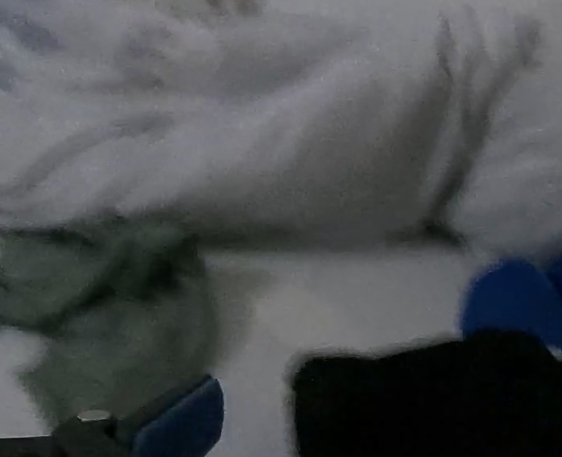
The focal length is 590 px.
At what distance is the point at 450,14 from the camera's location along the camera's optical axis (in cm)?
82.6

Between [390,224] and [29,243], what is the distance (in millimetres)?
506

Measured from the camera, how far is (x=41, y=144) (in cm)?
79.0

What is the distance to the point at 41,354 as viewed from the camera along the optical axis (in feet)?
1.91

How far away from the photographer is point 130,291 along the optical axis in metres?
0.65

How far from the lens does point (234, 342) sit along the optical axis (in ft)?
2.16

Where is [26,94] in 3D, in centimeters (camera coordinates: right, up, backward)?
(-39.9, 20.0, -85.9)

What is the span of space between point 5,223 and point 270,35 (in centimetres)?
51.4

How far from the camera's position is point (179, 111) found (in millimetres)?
880

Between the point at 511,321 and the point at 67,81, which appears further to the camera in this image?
the point at 67,81

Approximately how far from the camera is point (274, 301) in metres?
0.74

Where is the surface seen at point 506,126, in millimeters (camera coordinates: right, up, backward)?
(317, 148, -812)

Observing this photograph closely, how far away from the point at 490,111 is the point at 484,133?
0.03m

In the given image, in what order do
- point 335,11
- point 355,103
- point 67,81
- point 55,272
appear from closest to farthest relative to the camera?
1. point 55,272
2. point 355,103
3. point 67,81
4. point 335,11

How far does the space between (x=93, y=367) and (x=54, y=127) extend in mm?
398

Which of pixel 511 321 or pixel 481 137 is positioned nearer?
pixel 511 321

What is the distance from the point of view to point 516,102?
79.9 cm

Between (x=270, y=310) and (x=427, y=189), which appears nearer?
(x=270, y=310)

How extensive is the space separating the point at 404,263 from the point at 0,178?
58.7 cm

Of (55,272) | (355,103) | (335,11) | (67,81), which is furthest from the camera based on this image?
(335,11)

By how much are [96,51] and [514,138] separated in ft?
2.21

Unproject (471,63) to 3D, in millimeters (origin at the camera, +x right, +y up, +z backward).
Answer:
(259, 233, -791)

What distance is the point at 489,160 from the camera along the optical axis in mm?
835
